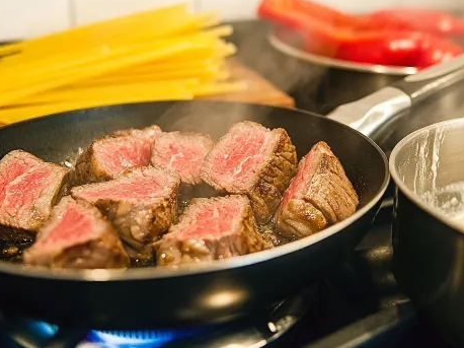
What's the depth to the pot handle at pixel (424, 84)? A rough figure will do. It's about 69 centimeters away.
Which one is closer to the lens, the seared steak piece at pixel (211, 232) or the dry yellow pasta at pixel (91, 68), in this image? The nearer one is the seared steak piece.
Can you tell me whether the surface at (126, 31) or the surface at (31, 176) is closer to the camera? The surface at (31, 176) is in front.
How far into the scene is the surface at (164, 113), counting from the camera? A rough figure will do. The camera is 72 centimeters from the surface at (164, 113).
How far is the surface at (437, 170) from me, looking through this camera? A rough figure will do. Estimated at 65 centimeters.
